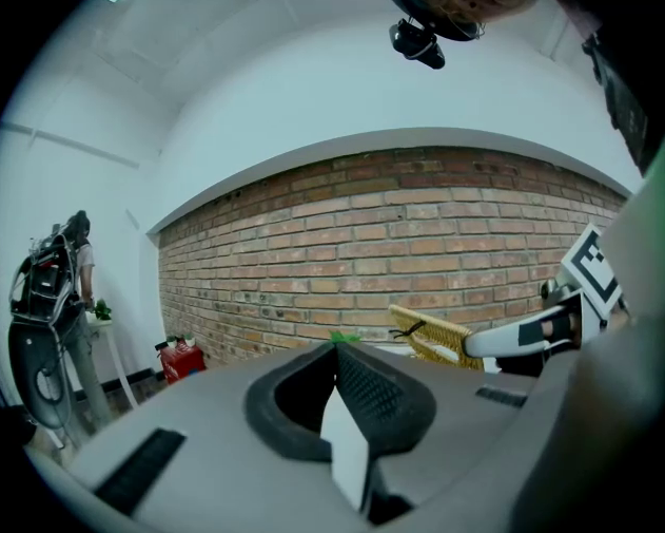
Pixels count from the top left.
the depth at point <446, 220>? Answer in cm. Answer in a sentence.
I'd say 44.4cm.
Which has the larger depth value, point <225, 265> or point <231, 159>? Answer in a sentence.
I'd go with point <225, 265>.
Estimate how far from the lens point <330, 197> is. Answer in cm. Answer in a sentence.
It's about 55.7cm away.
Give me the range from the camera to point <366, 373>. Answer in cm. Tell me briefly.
Looks like 7.4cm.
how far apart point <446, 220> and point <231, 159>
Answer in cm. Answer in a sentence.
They're about 86.5cm apart.
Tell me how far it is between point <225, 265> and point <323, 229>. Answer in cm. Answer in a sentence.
It comes to 54.1cm.
